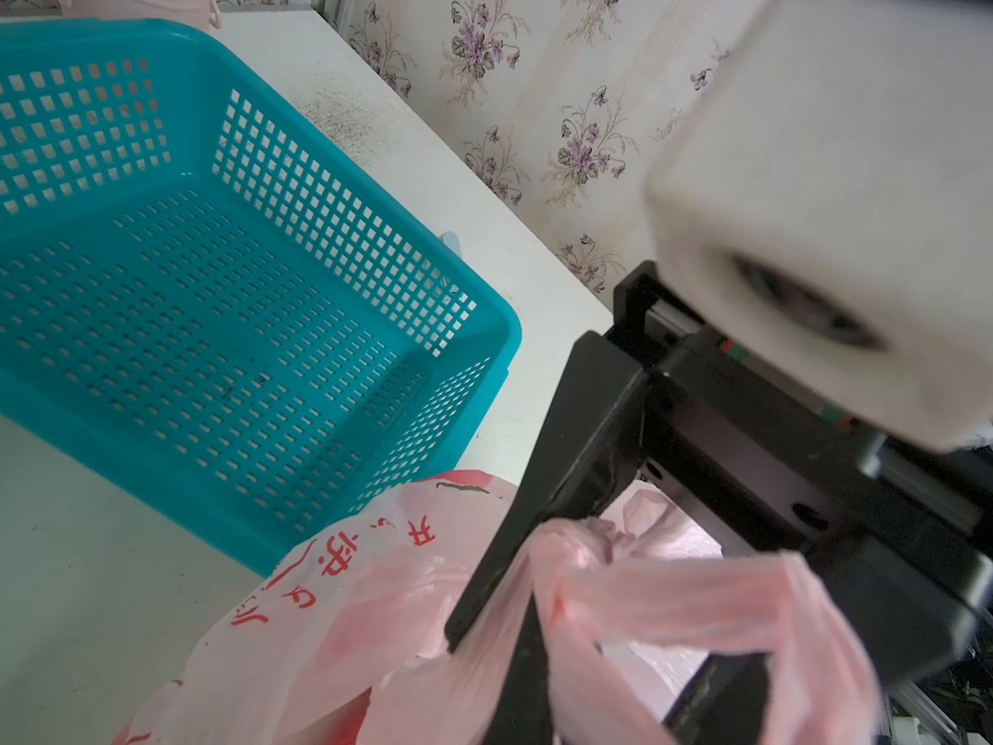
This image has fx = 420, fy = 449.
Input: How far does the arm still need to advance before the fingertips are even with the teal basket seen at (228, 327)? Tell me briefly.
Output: Roughly 0.253m ahead of the tips.
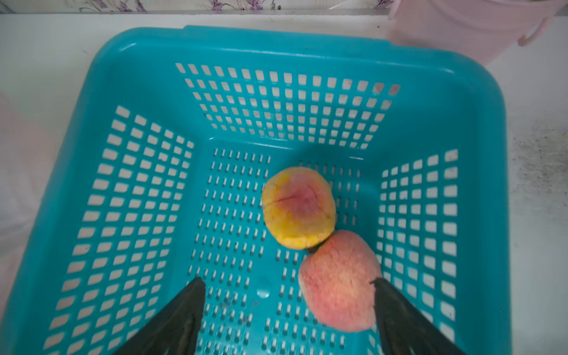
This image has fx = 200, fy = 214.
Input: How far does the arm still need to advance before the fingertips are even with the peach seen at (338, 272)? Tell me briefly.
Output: Roughly 0.037m ahead of the tips.
